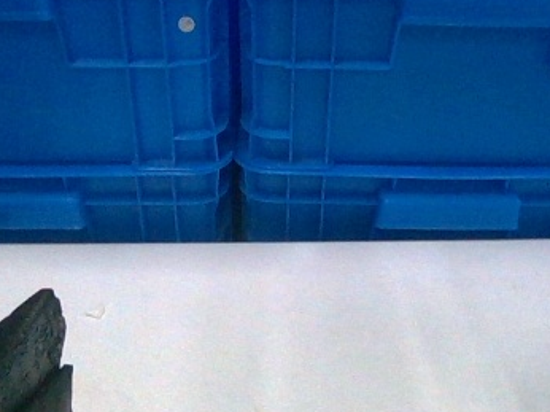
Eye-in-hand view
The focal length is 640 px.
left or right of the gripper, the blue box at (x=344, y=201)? Right
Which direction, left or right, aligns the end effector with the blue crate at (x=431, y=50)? Right
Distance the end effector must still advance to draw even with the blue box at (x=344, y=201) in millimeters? 327 millimetres
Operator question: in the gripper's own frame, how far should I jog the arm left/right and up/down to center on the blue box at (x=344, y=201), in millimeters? Right: 43 millimetres, down: 195 millimetres
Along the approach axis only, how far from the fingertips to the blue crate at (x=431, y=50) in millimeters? 327 millimetres
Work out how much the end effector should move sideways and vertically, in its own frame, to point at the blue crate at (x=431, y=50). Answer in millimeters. Right: 94 millimetres, down: 76 millimetres
